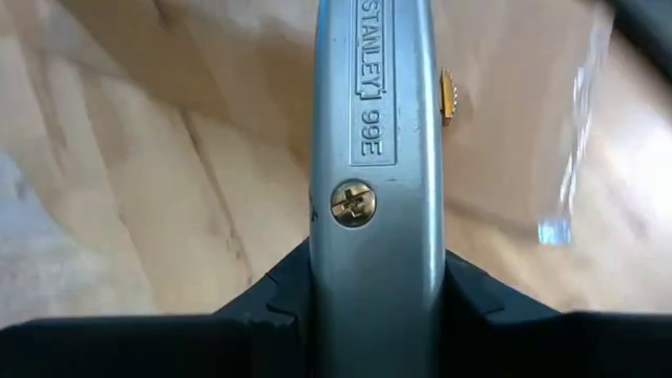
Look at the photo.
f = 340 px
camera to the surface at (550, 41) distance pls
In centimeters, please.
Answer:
Around 37.7 centimeters.
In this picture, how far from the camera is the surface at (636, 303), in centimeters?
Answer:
Around 30.6 centimeters.
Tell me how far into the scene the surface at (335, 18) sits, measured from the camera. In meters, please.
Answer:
Around 0.079 meters.
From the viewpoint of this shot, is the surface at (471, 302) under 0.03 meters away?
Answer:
No.
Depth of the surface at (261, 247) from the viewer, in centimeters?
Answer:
Around 32.3 centimeters.
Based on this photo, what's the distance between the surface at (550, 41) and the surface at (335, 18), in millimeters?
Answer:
Around 404 millimeters.
